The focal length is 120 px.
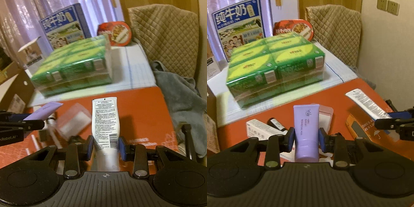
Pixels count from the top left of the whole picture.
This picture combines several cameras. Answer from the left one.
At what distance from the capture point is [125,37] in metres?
0.494

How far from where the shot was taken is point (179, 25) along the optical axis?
0.450m

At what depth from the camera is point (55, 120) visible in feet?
1.011

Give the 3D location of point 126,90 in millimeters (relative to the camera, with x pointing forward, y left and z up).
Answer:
(327, -64, 36)

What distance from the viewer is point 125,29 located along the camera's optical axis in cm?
46.9

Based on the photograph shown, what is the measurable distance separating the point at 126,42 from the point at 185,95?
38.8 centimetres

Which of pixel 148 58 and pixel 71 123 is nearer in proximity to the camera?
pixel 71 123

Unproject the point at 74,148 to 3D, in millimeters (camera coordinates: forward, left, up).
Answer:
(84, 22, -34)

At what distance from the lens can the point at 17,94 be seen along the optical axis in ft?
1.224

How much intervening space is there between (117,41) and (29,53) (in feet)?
1.571

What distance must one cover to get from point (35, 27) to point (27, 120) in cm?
170.9

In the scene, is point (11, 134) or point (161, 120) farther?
point (161, 120)

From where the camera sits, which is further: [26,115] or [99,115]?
[26,115]

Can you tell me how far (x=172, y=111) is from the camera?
1.743 feet

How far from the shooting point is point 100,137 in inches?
5.75

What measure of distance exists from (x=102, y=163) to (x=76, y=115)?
0.668ft

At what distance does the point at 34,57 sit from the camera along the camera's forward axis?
1.837 feet
